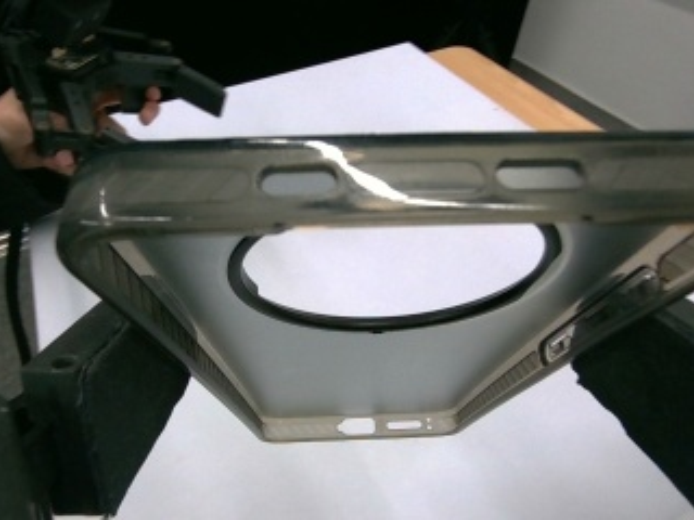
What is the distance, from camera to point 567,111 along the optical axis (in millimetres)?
566

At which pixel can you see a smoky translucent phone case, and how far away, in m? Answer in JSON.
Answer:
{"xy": [371, 180], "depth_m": 0.047}

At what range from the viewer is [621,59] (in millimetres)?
1441

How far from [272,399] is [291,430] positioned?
37 mm

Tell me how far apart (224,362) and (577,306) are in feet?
0.210

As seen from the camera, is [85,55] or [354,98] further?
[354,98]

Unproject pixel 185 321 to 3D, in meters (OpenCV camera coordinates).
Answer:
(-0.026, 0.010, 0.075)

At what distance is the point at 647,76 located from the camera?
139.9 centimetres

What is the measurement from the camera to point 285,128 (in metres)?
0.516

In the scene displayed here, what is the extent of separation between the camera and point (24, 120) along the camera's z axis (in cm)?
32.9

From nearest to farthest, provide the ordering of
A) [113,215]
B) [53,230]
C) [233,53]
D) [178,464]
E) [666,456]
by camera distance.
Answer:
[113,215]
[666,456]
[178,464]
[53,230]
[233,53]

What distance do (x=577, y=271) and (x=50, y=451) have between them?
76 mm

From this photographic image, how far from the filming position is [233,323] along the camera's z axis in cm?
7.6

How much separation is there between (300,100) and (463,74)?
23.2cm

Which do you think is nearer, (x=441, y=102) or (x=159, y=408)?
(x=159, y=408)

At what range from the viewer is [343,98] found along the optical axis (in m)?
0.559

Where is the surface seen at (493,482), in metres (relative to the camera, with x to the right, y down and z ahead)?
(0.083, 0.126, 0.265)

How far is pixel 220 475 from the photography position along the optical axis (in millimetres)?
269
